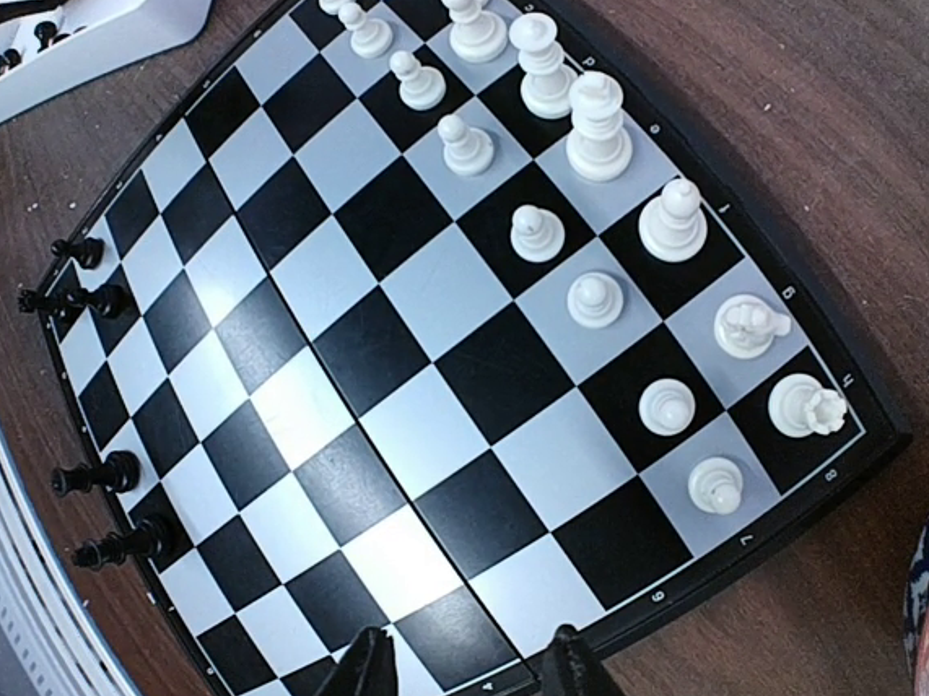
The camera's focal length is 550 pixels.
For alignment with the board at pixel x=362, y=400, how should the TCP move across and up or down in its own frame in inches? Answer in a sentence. To center the board at pixel x=362, y=400 on the tool axis, the gripper moves 1.3 inches left and 0.1 inches up.
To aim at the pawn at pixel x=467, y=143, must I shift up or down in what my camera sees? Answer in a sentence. In the camera picture, the vertical way to aim at the pawn at pixel x=467, y=143 is up.
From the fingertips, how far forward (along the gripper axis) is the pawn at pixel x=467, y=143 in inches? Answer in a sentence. The gripper's remaining advance to be level with the pawn at pixel x=467, y=143 is 4.1 inches.
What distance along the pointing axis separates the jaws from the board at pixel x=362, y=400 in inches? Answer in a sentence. Along where the gripper points, the separation between its tips and the board at pixel x=362, y=400 is 3.7 inches.
